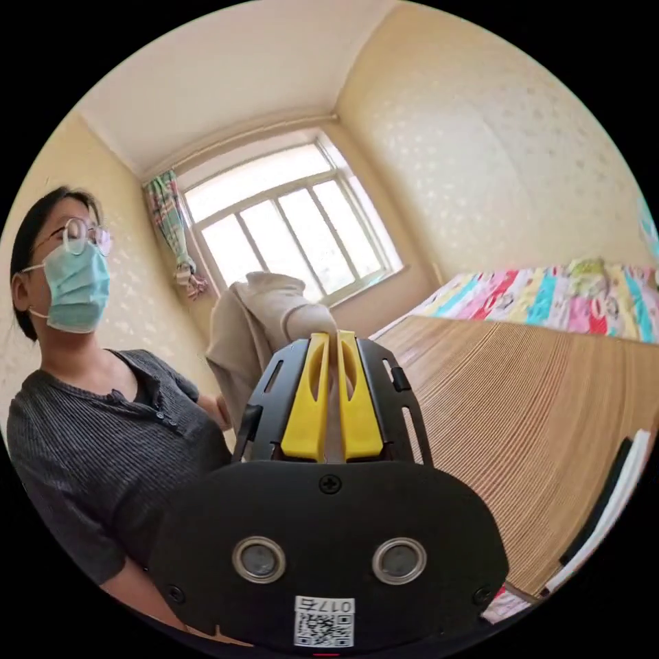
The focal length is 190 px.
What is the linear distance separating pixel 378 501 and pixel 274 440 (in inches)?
1.55

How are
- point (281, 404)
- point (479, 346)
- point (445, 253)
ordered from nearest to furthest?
1. point (281, 404)
2. point (479, 346)
3. point (445, 253)

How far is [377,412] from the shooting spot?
0.07 metres

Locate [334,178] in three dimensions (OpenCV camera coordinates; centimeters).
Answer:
(3.9, -189.6, 184.7)

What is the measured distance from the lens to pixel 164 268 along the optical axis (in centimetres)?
135.8

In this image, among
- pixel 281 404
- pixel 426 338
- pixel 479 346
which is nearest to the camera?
pixel 281 404

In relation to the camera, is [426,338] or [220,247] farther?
[220,247]

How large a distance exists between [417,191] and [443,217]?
14.66 inches

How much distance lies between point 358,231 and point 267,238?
3.323ft

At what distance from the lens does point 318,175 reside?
1790mm

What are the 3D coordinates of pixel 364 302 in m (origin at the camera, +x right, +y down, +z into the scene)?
(0.330, -0.355, 1.873)

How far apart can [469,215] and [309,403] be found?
1890 mm

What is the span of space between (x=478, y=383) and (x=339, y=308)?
142.5cm

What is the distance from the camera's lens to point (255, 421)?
69 millimetres

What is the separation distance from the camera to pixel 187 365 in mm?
1152

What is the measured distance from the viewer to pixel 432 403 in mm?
628

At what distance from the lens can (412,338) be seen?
1.13 m

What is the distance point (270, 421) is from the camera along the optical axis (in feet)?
0.22

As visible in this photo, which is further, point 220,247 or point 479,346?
point 220,247

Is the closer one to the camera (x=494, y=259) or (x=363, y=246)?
(x=494, y=259)

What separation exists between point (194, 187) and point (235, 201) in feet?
1.99

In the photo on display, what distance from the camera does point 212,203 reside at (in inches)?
61.55

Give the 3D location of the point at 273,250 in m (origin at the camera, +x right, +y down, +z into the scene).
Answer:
(-0.591, -0.890, 1.808)
